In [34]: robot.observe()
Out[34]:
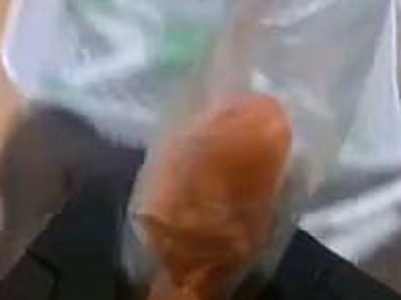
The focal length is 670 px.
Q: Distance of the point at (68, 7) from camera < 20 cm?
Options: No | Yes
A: No
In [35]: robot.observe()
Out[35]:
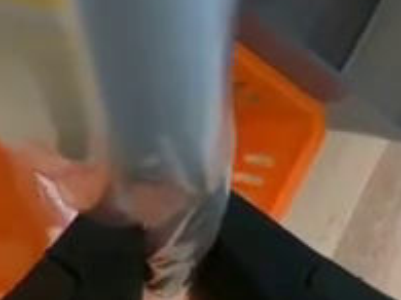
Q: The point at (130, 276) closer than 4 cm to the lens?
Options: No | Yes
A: No
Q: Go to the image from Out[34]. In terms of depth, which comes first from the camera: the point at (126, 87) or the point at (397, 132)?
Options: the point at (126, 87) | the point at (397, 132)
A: the point at (397, 132)
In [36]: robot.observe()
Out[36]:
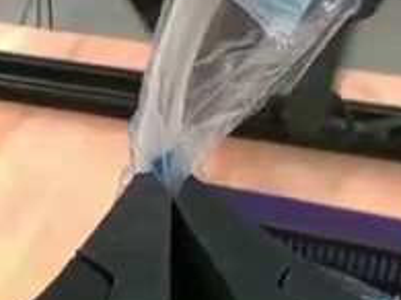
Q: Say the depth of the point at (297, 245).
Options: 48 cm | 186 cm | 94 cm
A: 48 cm
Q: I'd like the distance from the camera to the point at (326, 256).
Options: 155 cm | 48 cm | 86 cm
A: 48 cm
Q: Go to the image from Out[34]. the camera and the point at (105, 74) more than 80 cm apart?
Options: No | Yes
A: No
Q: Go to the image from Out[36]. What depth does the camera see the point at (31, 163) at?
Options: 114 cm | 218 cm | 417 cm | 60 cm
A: 60 cm
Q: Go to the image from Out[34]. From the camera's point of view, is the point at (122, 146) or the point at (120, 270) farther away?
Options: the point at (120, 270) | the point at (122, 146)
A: the point at (122, 146)
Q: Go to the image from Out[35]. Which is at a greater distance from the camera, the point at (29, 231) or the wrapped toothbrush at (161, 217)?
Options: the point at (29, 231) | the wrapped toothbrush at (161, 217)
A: the point at (29, 231)
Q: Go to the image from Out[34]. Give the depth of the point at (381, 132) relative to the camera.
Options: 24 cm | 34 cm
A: 34 cm
